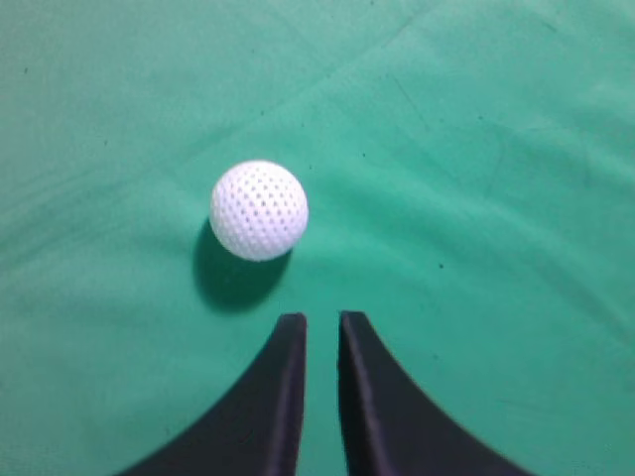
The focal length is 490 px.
To aim directly at the ball near (259, 205), the end effector must shift, in its own camera frame, up.
I need to move sideways to line up with the ball near (259, 205), and the move is 2.5 cm to the left.
